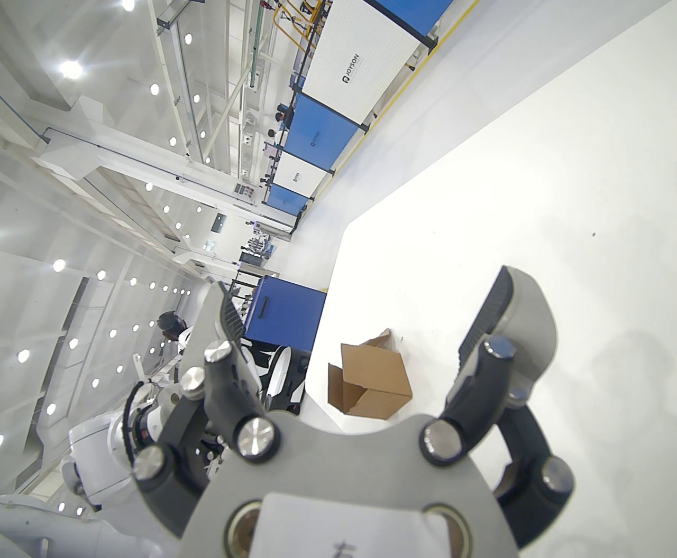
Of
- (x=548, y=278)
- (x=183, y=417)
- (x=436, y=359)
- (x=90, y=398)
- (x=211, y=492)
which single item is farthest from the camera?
(x=90, y=398)

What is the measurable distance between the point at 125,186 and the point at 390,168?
15.306ft

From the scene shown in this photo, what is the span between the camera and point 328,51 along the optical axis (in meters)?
2.773

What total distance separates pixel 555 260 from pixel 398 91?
3.670 metres

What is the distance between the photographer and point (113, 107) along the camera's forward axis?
3.331m

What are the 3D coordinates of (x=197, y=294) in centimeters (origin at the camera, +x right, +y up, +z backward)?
(-385.2, -68.7, -644.9)

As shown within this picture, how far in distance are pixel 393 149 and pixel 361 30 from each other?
1223mm

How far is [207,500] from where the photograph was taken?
4.7 centimetres

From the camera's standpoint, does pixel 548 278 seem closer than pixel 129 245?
Yes

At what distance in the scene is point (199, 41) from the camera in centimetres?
413.2

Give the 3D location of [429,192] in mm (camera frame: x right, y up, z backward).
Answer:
(178, 162, -545)

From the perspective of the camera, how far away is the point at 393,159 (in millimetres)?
2572

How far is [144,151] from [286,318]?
3.599m

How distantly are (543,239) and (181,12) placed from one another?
17.502 ft

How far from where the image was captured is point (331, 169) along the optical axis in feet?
16.840

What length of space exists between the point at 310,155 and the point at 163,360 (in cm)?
616.4

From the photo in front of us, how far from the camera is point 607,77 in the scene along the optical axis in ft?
0.914

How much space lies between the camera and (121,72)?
3167 mm

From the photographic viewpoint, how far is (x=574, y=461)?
0.657ft

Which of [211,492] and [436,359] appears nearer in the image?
[211,492]

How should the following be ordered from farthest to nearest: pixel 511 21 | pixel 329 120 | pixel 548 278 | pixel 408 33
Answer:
pixel 329 120, pixel 408 33, pixel 511 21, pixel 548 278

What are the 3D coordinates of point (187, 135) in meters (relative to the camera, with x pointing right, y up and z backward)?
(-3.291, 2.745, -5.052)

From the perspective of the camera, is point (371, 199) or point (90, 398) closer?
point (371, 199)
